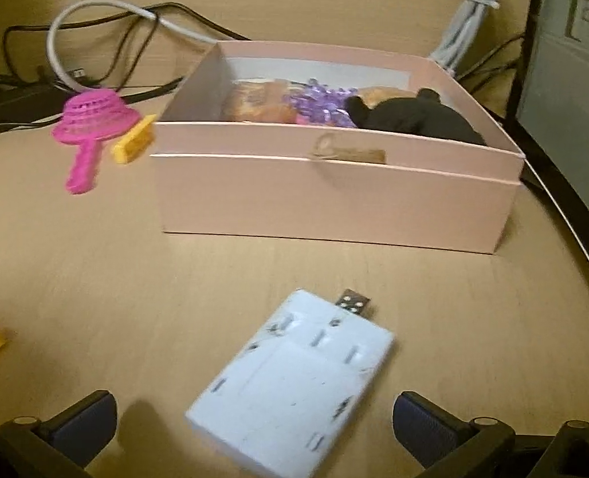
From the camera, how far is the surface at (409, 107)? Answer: Approximately 24.8cm.
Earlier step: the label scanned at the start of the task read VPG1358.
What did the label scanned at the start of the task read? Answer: VPG1358
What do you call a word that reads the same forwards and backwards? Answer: A palindrome
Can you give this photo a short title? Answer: Gripper Reaching Across a Cluttered Desk
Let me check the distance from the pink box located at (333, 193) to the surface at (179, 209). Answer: Looks like 8.5cm.
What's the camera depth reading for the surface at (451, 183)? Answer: Somewhere near 22.1cm.
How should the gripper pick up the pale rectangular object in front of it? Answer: Grip it gently by its long sides.
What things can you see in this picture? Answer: A box holding assorted items, a worn pale rectangular object, a pink plastic toy, a small yellow piece, some cables and two dark gripper fingers are in view.
